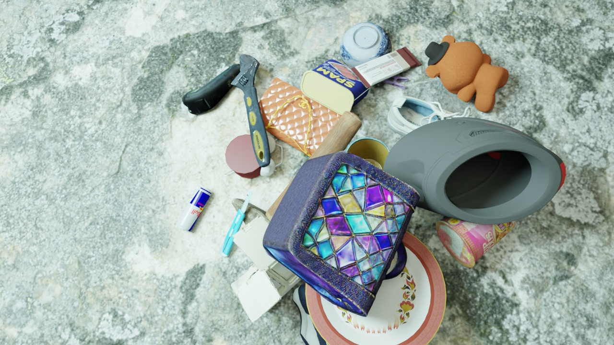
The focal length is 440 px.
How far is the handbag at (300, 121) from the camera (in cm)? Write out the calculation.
Edge pixels: (261, 97), (326, 136)
True size across the view ≈ 15.6 cm
Size in pixels = √((326 - 261)² + (136 - 97)²) = 76 px
Distance = focal length · true size / size in pixels = 440 · 15.6 / 76 = 90.3 cm
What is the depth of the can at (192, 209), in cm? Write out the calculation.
Edge pixels: (205, 189), (182, 229)
True size across the view ≈ 9.4 cm
Size in pixels = √((205 - 182)² + (229 - 189)²) = 46 px
Distance = focal length · true size / size in pixels = 440 · 9.4 / 46 = 89.9 cm
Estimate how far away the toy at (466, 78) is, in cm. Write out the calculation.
Edge pixels: (425, 49), (495, 101)
True size across the view ≈ 17.1 cm
Size in pixels = √((495 - 425)² + (101 - 49)²) = 87 px
Distance = focal length · true size / size in pixels = 440 · 17.1 / 87 = 86.5 cm
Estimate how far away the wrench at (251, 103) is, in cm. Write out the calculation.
Edge pixels: (246, 54), (260, 167)
True size across the view ≈ 23.1 cm
Size in pixels = √((260 - 246)² + (167 - 54)²) = 114 px
Distance = focal length · true size / size in pixels = 440 · 23.1 / 114 = 89.2 cm
